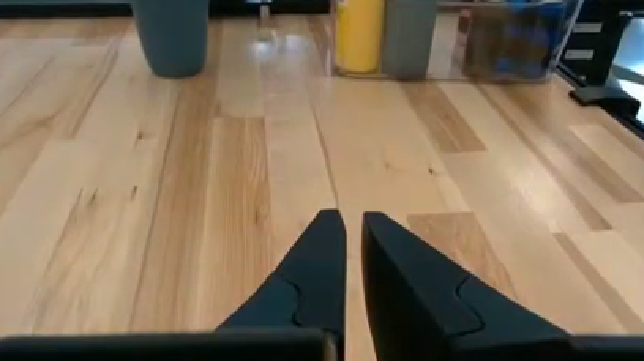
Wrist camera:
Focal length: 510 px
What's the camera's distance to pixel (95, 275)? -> 11.4 in
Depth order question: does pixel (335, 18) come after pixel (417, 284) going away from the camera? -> yes
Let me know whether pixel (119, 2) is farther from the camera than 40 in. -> no
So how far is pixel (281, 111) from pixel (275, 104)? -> 0.5 in
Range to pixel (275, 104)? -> 18.4 in
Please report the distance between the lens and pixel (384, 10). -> 19.3 in
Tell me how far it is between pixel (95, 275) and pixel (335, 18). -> 13.4 in
